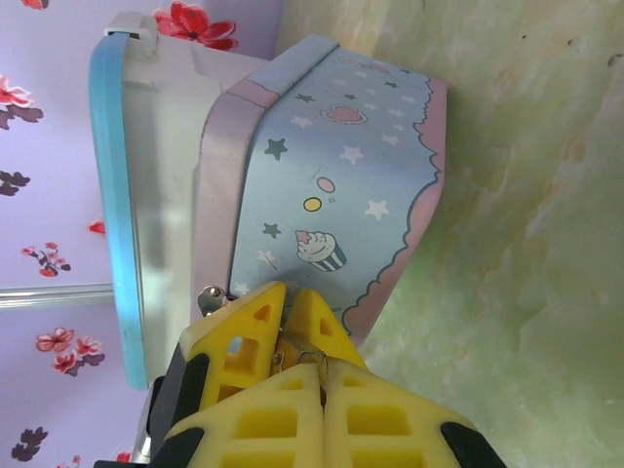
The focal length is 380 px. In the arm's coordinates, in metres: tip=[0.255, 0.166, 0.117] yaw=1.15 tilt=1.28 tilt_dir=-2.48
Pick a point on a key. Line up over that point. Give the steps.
Key: at (310, 355)
Going straight down, the gripper lands at: (618, 340)
Error right in the image ≈ -0.011 m
Error up in the image ≈ 0.004 m
Image right, in the arm's axes = (cos(yaw), sin(yaw)) = (cos(1.15), sin(1.15)) = (0.408, 0.913)
Image up, in the arm's axes = (-sin(yaw), cos(yaw)) = (-0.913, 0.408)
Move = error right * image right + error up * image up = -0.011 * (0.408, 0.913) + 0.004 * (-0.913, 0.408) = (-0.008, -0.008) m
New position = tip + move = (0.255, 0.166) + (-0.008, -0.008) = (0.247, 0.158) m
Distance to move = sqrt((-0.008)^2 + (-0.008)^2) = 0.011 m
Already lined up (within 0.02 m)? 0.011 < 0.02, so yes
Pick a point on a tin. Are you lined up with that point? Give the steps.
Tin: at (341, 185)
Going straight down, the gripper lands at: (618, 340)
Error right in the image ≈ -0.019 m
Error up in the image ≈ 0.053 m
Image right, in the arm's axes = (cos(yaw), sin(yaw)) = (cos(1.15), sin(1.15)) = (0.408, 0.913)
Image up, in the arm's axes = (-sin(yaw), cos(yaw)) = (-0.913, 0.408)
Move = error right * image right + error up * image up = -0.019 * (0.408, 0.913) + 0.053 * (-0.913, 0.408) = (-0.056, 0.004) m
New position = tip + move = (0.255, 0.166) + (-0.056, 0.004) = (0.199, 0.170) m
Distance to move = sqrt((-0.056)^2 + 0.004^2) = 0.056 m
Lined up (within 0.02 m)? 0.056 >= 0.02, so no
